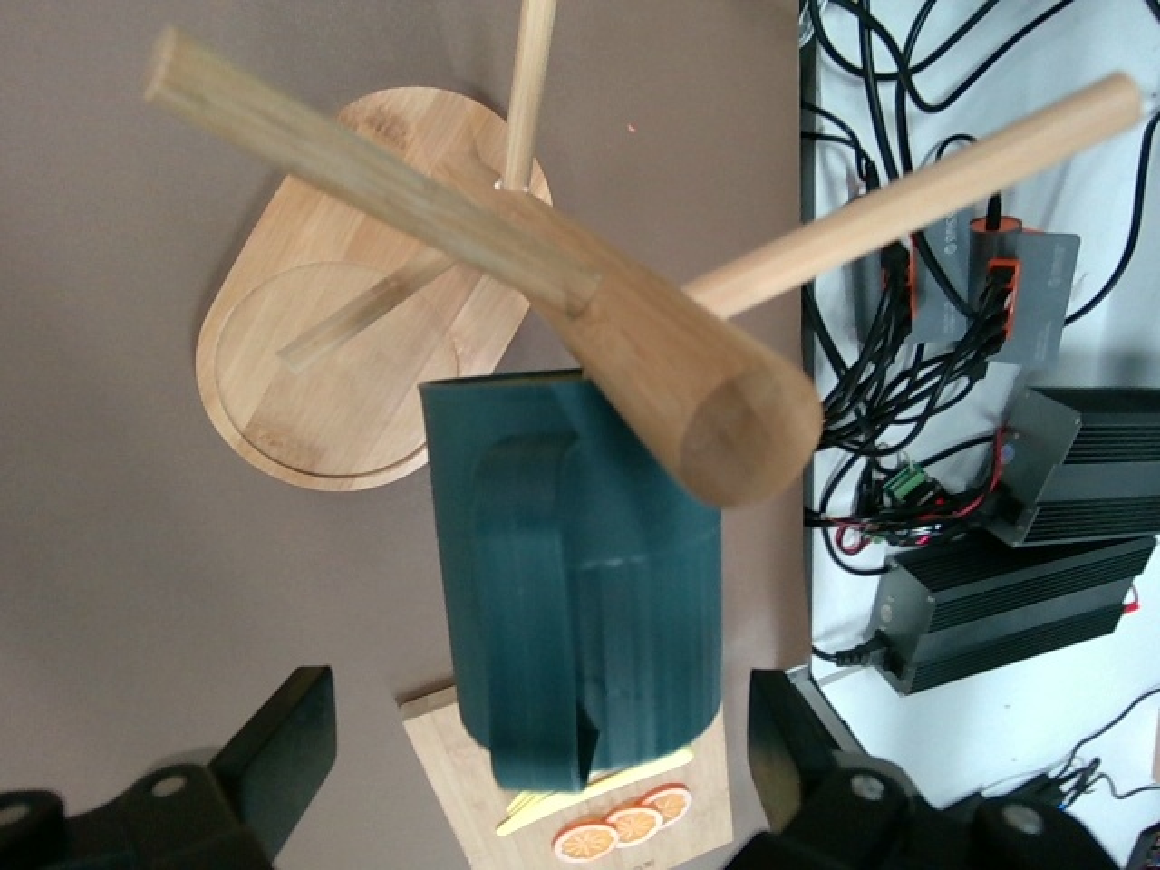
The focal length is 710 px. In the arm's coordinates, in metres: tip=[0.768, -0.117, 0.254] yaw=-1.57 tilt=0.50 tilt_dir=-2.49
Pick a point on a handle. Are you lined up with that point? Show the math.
Handle: at (541, 734)
Spot straight below the gripper: (541, 708)
Offset right in the picture ≈ -0.003 m
Offset up in the picture ≈ 0.008 m, after correcting for the viewing angle (in raw pixels, the point is below the landing spot)
Picture right, in the arm's axes = (cos(yaw), sin(yaw)) = (cos(-1.57), sin(-1.57)) = (0.001, -1.000)
Picture up, in the arm's axes = (-sin(yaw), cos(yaw)) = (1.000, 0.001)
Move = offset right · picture right + offset up · picture up = -0.003 · (0.001, -1.000) + 0.008 · (1.000, 0.001) = (0.008, 0.003) m
New position = tip + move = (0.768, -0.117) + (0.008, 0.003) = (0.776, -0.114) m
Length of the move = √(0.008² + 0.003²) = 0.009 m
Lined up (within 0.02 m)? 0.009 < 0.02, so yes
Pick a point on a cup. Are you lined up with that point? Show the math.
Cup: at (577, 553)
Spot straight below the gripper: (541, 708)
Offset right in the picture ≈ 0.010 m
Offset up in the picture ≈ 0.041 m
Picture right, in the arm's axes = (cos(yaw), sin(yaw)) = (cos(-1.57), sin(-1.57)) = (0.001, -1.000)
Picture up, in the arm's axes = (-sin(yaw), cos(yaw)) = (1.000, 0.001)
Move = offset right · picture right + offset up · picture up = 0.010 · (0.001, -1.000) + 0.041 · (1.000, 0.001) = (0.041, -0.010) m
New position = tip + move = (0.768, -0.117) + (0.041, -0.010) = (0.809, -0.127) m
Length of the move = √(0.041² + (-0.010)²) = 0.042 m
Lined up (within 0.02 m)? 0.042 ≥ 0.02, so no
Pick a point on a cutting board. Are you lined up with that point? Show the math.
Cutting board: at (457, 765)
Spot straight below the gripper: (541, 708)
Offset right in the picture ≈ -0.009 m
Offset up in the picture ≈ -0.322 m
Picture right, in the arm's axes = (cos(yaw), sin(yaw)) = (cos(-1.57), sin(-1.57)) = (0.001, -1.000)
Picture up, in the arm's axes = (-sin(yaw), cos(yaw)) = (1.000, 0.001)
Move = offset right · picture right + offset up · picture up = -0.009 · (0.001, -1.000) + (-0.322) · (1.000, 0.001) = (-0.322, 0.009) m
New position = tip + move = (0.768, -0.117) + (-0.322, 0.009) = (0.446, -0.108) m
Length of the move = √((-0.322)² + 0.009²) = 0.322 m
Lined up (within 0.02 m)? 0.322 ≥ 0.02, so no
